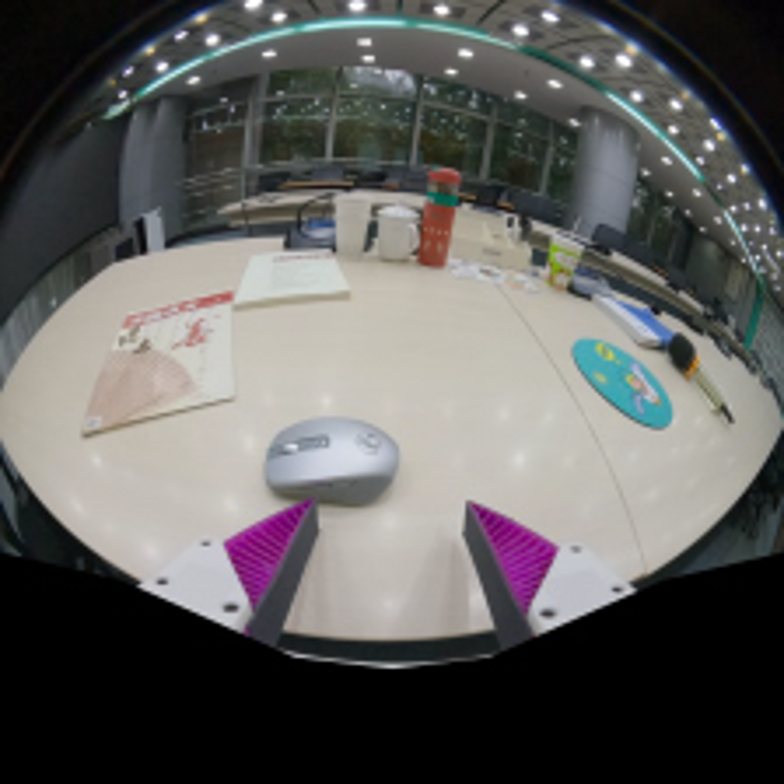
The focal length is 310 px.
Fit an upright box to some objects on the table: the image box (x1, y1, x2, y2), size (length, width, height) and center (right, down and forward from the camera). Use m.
silver computer mouse: [266, 416, 399, 508], [0.092, 0.054, 0.036], [-0.044, 0.052, 0.213] m

